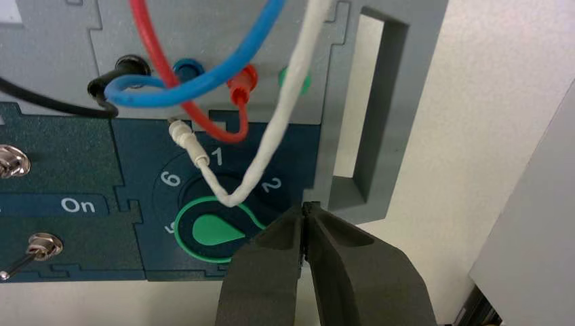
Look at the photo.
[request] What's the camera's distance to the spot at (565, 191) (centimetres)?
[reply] Approximately 23.7 cm.
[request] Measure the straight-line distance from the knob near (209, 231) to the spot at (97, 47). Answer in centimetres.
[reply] Around 9.3 cm, point to point.
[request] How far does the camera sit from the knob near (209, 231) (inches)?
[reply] Maybe 5.5 in.
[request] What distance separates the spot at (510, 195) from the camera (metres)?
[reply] Maybe 0.286 m.
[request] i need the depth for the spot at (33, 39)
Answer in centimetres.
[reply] The depth is 11.6 cm.
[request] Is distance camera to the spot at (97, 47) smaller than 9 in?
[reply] yes
